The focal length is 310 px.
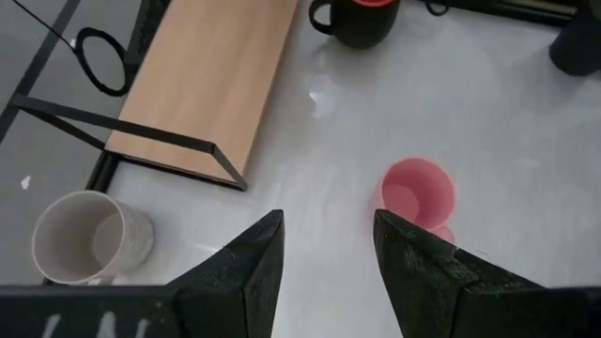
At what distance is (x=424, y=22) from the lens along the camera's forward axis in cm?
53.2

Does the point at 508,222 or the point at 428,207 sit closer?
the point at 428,207

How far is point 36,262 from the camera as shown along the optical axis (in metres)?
0.326

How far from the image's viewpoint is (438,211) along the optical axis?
1.208 ft

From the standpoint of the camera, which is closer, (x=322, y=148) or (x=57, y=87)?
(x=322, y=148)

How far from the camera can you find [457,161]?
1.512 ft

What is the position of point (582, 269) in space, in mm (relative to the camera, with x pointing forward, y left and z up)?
(417, -388, -136)

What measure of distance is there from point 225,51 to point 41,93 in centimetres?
149.3

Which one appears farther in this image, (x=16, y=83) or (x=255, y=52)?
(x=16, y=83)

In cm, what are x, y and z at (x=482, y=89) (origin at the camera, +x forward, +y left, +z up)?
(49.6, -29.5, 13.5)

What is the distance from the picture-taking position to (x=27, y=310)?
0.115 ft

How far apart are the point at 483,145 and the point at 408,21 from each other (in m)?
0.252

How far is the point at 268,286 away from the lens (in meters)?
0.079

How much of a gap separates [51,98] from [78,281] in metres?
1.499

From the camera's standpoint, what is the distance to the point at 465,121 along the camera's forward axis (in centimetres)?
47.9

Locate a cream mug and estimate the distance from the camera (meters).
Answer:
(84,234), 0.396 meters

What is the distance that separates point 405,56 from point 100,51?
1495mm

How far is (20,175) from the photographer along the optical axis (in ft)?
4.320
